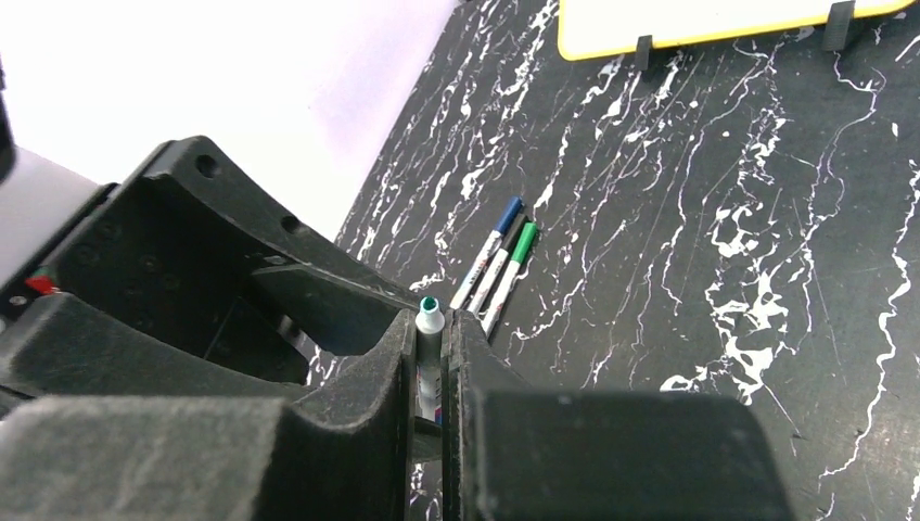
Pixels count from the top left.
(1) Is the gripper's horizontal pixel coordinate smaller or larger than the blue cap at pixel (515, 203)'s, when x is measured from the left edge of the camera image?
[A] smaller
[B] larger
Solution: A
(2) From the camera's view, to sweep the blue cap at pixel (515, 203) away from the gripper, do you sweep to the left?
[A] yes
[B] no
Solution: B
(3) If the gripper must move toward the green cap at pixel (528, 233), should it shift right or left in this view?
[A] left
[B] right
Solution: B
